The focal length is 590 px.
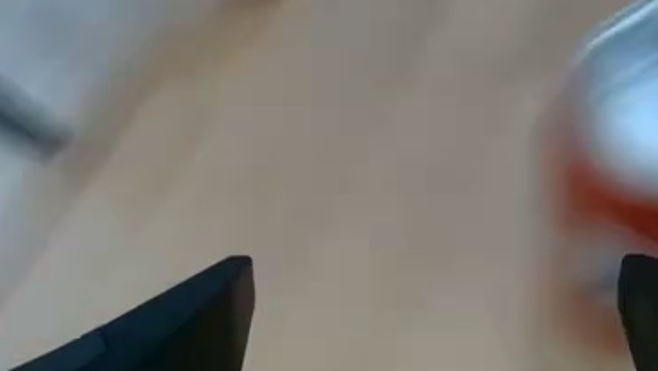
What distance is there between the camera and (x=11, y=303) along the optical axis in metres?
0.30

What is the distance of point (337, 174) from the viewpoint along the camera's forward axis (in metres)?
0.28

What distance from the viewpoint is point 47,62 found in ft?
1.24

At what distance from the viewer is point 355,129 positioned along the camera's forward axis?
0.950ft

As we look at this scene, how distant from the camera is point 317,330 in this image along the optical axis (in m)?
0.25

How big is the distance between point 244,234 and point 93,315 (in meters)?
0.08

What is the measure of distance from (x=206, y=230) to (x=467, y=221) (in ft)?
0.41

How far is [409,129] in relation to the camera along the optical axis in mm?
281

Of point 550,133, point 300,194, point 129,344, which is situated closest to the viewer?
point 129,344

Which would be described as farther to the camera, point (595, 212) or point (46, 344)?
point (46, 344)

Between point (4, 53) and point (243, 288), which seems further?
point (4, 53)

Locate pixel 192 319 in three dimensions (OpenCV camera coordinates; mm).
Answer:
(-19, 18, 82)

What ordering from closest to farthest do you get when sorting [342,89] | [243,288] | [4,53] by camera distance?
[243,288] < [342,89] < [4,53]

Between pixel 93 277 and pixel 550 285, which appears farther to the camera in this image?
pixel 93 277

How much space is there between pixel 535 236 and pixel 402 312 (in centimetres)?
6.4

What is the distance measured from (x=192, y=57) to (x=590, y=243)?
23.8cm

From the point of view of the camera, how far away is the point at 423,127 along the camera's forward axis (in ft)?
0.92

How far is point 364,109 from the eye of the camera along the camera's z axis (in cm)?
29.3

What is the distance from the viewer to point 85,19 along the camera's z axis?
15.31 inches

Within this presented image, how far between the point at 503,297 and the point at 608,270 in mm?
43

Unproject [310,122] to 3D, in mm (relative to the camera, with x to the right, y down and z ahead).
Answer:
(-9, -32, 299)

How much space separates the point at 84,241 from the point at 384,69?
0.17 m

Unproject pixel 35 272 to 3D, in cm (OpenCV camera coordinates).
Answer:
(-14.6, 4.3, 30.5)
